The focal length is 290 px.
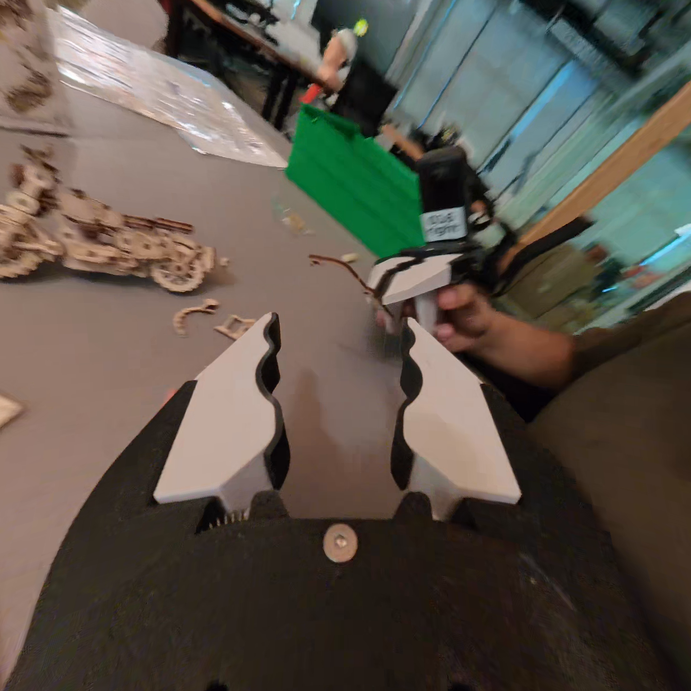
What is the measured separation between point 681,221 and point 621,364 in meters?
6.171

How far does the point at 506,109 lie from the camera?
4.883 meters

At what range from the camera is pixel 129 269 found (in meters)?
0.188

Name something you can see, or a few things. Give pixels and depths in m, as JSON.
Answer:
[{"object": "green bin", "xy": [347, 187], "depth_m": 0.448}, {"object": "printed sheet", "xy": [149, 86], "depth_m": 0.426}]

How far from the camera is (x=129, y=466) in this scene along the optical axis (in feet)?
0.218

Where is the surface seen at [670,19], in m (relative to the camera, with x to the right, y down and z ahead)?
(3.248, -3.251, 2.895)

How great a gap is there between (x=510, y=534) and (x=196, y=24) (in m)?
4.642

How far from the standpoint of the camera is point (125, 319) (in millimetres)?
183

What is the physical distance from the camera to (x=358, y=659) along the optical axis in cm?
3.9

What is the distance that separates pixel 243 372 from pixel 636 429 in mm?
262

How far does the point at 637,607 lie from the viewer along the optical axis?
0.139 meters

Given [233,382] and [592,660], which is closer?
[592,660]

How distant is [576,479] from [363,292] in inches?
10.92

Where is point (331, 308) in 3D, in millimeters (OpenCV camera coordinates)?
(-16, -41, 317)

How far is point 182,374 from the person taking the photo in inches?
7.13

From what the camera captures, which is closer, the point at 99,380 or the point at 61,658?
the point at 61,658

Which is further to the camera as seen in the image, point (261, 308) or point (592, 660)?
point (261, 308)

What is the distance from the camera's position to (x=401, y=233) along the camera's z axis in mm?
444
